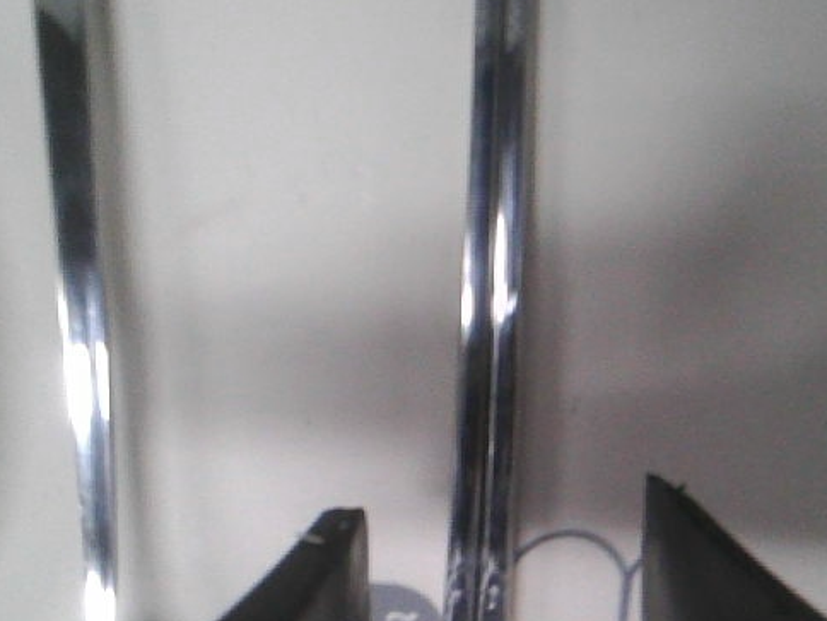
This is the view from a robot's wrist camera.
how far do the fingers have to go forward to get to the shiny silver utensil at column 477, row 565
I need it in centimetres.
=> 3.2
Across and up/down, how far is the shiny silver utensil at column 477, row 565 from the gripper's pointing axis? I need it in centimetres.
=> left 0.6 / down 2.3
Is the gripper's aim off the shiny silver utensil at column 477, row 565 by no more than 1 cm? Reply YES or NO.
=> NO
